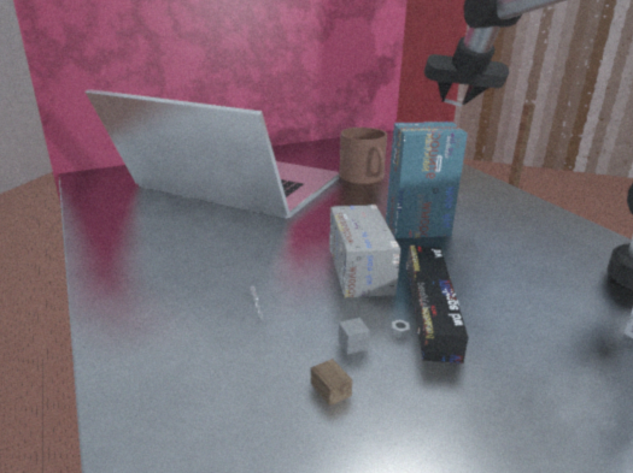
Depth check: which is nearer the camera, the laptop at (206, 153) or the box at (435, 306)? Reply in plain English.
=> Looks like the box.
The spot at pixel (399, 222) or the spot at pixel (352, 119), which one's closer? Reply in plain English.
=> the spot at pixel (399, 222)
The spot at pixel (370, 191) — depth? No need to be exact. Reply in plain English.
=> Roughly 984 millimetres from the viewpoint.
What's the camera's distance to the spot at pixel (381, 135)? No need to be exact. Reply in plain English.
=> I'd say 1043 millimetres.
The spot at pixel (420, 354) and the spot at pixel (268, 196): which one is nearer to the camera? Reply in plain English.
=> The spot at pixel (420, 354) is the nearer one.
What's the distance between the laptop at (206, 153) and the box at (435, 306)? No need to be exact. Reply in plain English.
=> It comes to 446 millimetres.
